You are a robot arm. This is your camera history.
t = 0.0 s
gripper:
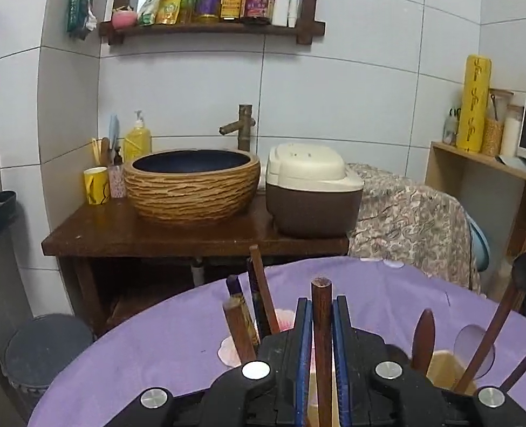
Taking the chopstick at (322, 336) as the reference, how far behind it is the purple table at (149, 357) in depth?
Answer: 27.0 cm
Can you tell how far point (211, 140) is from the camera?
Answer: 111.0 cm
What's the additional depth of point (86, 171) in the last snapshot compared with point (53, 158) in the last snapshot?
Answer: 17.9 cm
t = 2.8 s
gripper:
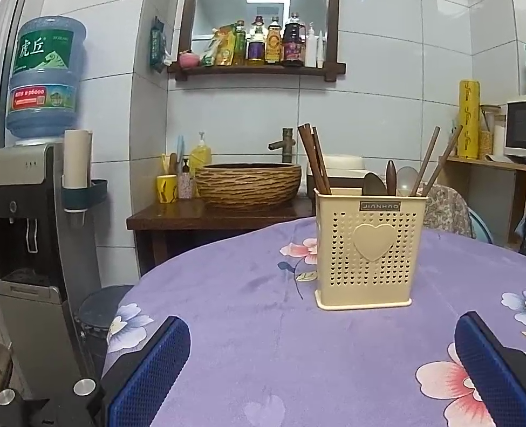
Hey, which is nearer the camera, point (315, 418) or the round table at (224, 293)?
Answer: Point (315, 418)
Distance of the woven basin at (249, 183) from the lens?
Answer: 101.3 cm
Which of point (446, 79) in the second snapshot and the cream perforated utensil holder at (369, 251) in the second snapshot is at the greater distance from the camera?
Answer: Point (446, 79) in the second snapshot
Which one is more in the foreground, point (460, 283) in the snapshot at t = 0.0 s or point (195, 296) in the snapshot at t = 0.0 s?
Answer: Point (195, 296) in the snapshot at t = 0.0 s
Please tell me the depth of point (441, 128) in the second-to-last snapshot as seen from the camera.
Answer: 115.3 cm
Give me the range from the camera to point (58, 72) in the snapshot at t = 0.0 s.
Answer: 72.0 cm
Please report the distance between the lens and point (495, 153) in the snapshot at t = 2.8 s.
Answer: 108.2 cm
